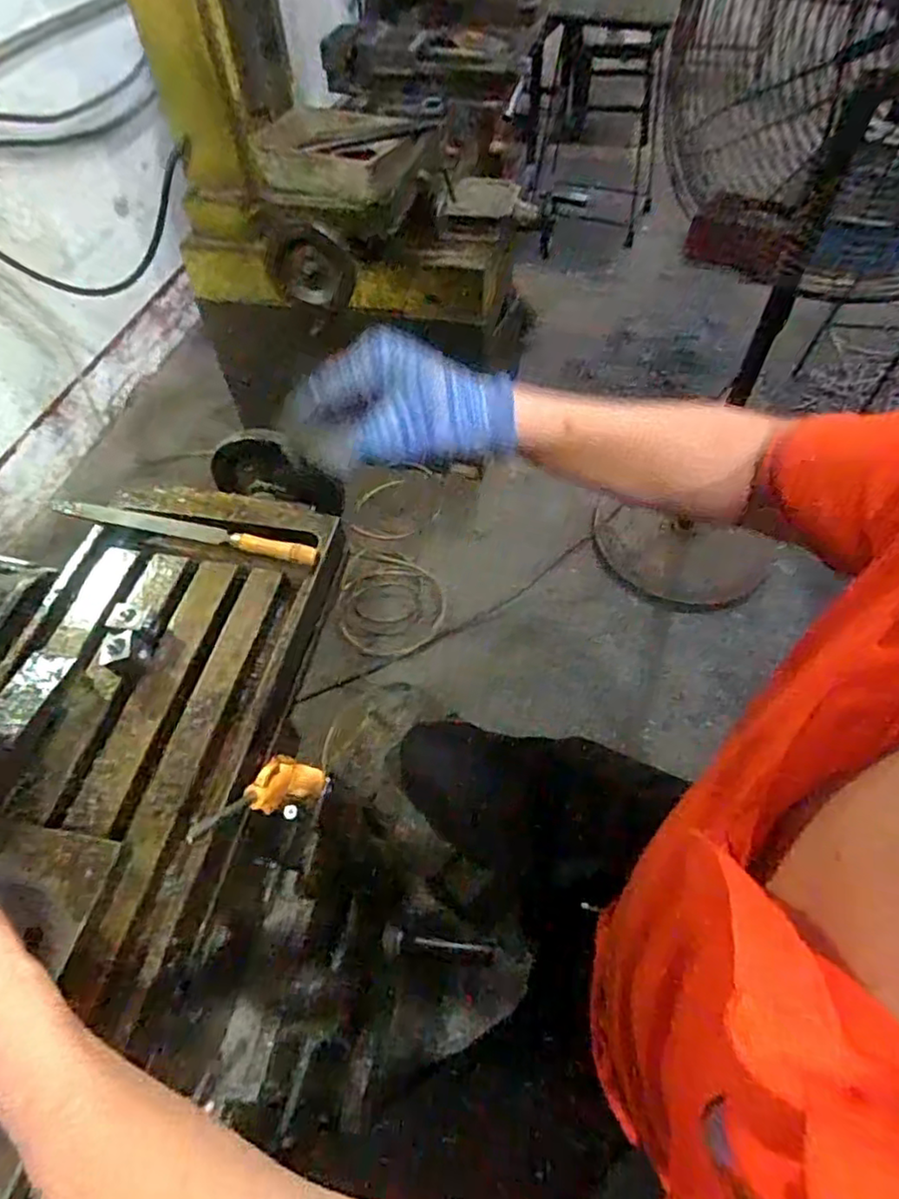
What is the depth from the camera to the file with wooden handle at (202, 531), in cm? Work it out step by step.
Edge pixels: (54, 504), (319, 558)
True span across the view ≈ 26.2 cm
Apparent span = √((319 − 54)² + (558 − 504)²) = 270 px
Focal length ≈ 640 px
Depth = focal length × true span ÷ apparent span = 640 × 26.2 ÷ 270 = 62.1 cm
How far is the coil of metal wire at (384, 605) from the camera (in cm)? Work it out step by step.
Edge pixels: (336, 605), (445, 605)
True span across the view ≈ 27.1 cm
Apparent span = 445 − 336 = 109 px
Depth = focal length × true span ÷ apparent span = 640 × 27.1 ÷ 109 = 159.1 cm
